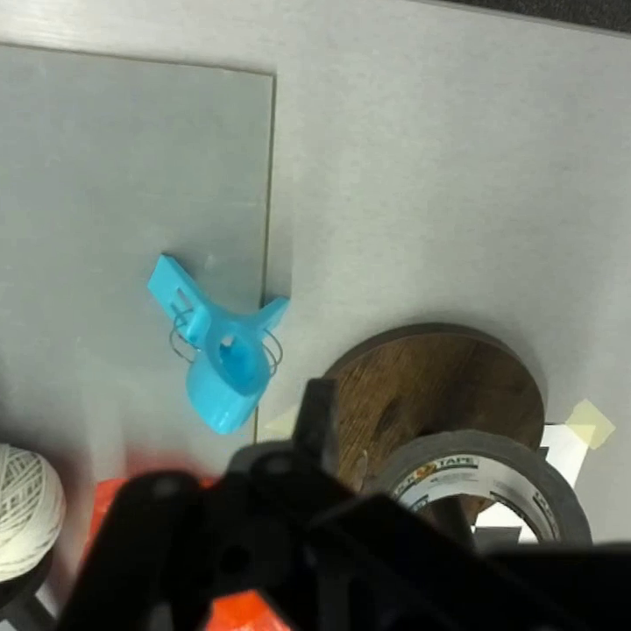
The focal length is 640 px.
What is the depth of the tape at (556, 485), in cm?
27.7
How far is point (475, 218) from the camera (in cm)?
38.2
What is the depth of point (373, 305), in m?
0.401
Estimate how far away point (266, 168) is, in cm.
34.3
